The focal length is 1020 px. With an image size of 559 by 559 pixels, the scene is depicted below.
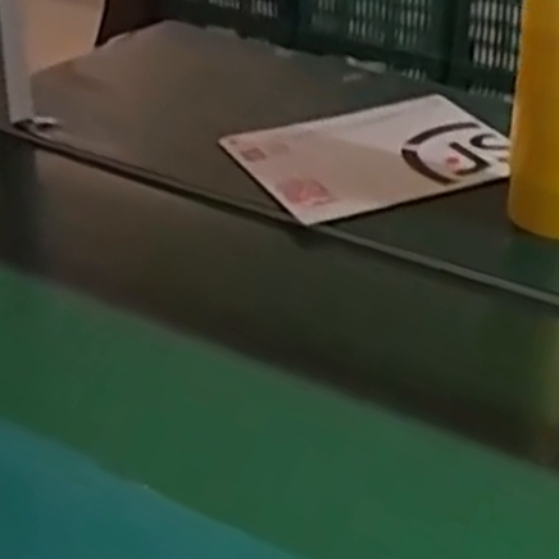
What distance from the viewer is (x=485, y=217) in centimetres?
110.1

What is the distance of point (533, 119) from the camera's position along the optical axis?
40.36 inches

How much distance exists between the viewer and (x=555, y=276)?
1.113m

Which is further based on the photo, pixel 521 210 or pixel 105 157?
pixel 105 157

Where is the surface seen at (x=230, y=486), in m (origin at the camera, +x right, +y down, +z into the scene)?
(-0.060, 0.267, 1.406)

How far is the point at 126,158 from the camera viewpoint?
4.619ft

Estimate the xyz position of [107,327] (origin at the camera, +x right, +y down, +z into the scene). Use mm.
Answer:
(-224, 59, 1404)

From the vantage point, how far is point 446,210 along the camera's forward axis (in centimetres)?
110.2

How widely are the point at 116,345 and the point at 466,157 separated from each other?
524 mm

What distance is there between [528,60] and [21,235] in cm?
69.0

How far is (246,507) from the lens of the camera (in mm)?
1405

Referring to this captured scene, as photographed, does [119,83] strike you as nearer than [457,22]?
Yes

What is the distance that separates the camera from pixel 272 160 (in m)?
1.202

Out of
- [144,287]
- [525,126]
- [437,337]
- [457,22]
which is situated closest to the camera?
[525,126]

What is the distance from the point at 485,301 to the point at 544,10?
34.2 centimetres

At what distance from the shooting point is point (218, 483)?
1.407m

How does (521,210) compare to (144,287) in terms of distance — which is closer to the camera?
(521,210)

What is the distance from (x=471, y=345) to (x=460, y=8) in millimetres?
1476

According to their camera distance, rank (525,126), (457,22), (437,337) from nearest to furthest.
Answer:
(525,126)
(437,337)
(457,22)

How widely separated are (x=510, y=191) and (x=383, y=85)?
1.759ft

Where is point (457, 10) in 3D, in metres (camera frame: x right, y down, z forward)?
(0.442, -0.669, 2.464)

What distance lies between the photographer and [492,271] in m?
1.111

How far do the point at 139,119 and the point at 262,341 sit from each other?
0.350 meters
